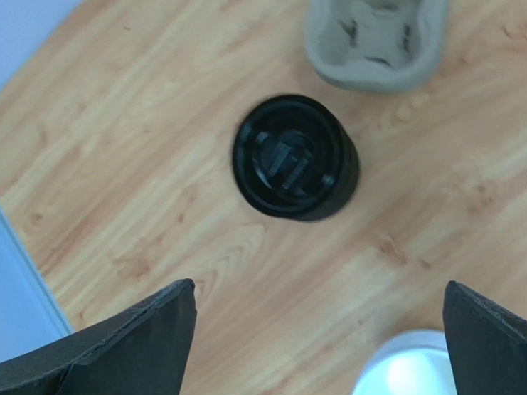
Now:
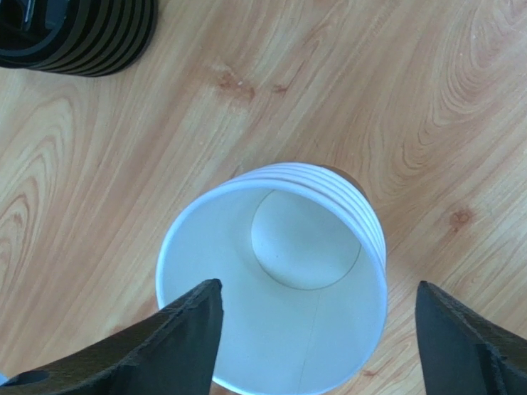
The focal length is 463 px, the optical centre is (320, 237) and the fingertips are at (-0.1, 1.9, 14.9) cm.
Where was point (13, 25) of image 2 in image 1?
[274, 188]
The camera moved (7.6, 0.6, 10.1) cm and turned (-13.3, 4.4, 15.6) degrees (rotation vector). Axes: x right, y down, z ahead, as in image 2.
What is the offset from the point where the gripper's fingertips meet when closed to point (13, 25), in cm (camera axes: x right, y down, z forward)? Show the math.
In image 1: (274, 188)
Lens distortion: small
Without the rotation = (274, 188) rotated by (13.3, -4.4, -15.6) degrees = (207, 95)
Shift in x = 207 - 13 = 194 px
Pixels from centre = 207 - 320 = -113 px
Depth = (focal length * move right - pixels from centre * move ahead) / shift = (463 * 7.6 - (-113) * 10.1) / 194 = (3518.8 - (-1141.3)) / 194 = 4660.1 / 194 = 24.0 cm
Right of the camera: about -16.2 cm
Down from the camera: about -11.1 cm
From the fingertips = (right, down, depth) - fingertips = (-16.2, -11.1, 24.0) - (-0.1, 1.9, 14.9) = (-16.1, -13.0, 9.1) cm
Is that point where the fingertips would close? no
